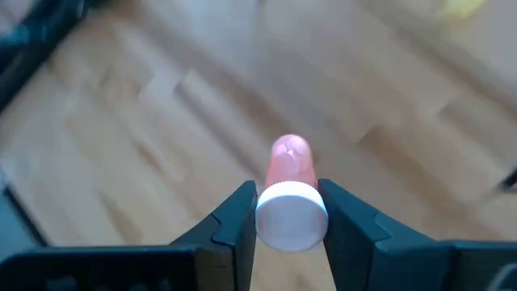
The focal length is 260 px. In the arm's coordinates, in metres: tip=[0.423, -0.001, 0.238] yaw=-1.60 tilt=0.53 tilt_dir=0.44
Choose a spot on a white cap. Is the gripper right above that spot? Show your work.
White cap: pixel (292, 217)
Spot straight below the gripper: (288, 189)
Error right in the image ~ 0.004 m
Error up in the image ~ -0.008 m
Image right, in the arm's axes = (cos(yaw), sin(yaw)) = (cos(-1.60), sin(-1.60)) = (-0.029, -1.000)
Image up, in the arm's axes = (-sin(yaw), cos(yaw)) = (1.000, -0.029)
Move = error right * image right + error up * image up = 0.004 * (-0.029, -1.000) + (-0.008) * (1.000, -0.029) = (-0.008, -0.004) m
Target = tip + move = (0.423, -0.001) + (-0.008, -0.004) = (0.415, -0.005) m
Length of the move = sqrt((-0.008)**2 + (-0.004)**2) = 0.009 m
Lined up (within 0.02 m)? 0.009 < 0.02, so yes
